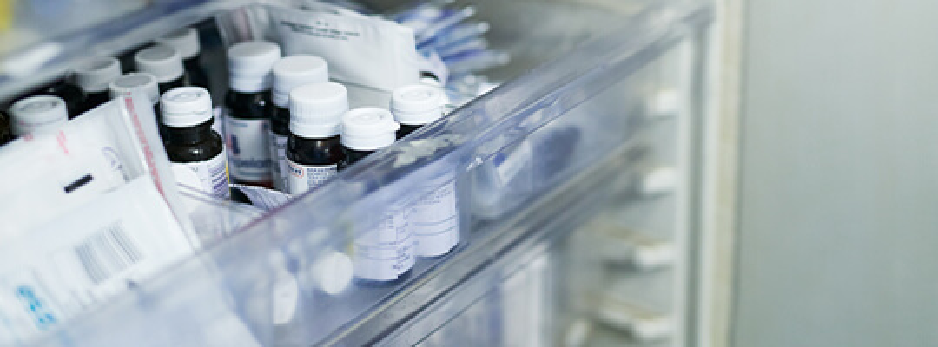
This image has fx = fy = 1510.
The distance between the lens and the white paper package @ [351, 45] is 937 mm.
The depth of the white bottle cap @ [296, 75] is 892 mm.
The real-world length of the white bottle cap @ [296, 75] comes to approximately 35 mm.
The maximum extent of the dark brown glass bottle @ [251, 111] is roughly 87 mm.
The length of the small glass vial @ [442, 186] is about 100 mm.
